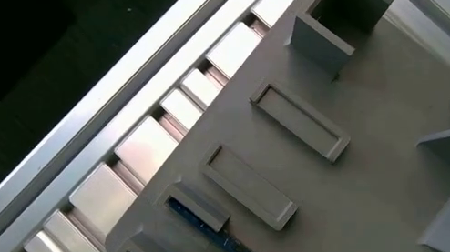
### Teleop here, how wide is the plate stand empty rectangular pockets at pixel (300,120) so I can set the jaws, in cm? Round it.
Approximately 2 centimeters.

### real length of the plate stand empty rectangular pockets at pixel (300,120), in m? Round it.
Probably 0.06 meters.

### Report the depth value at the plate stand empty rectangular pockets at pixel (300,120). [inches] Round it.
It's 8 inches away.

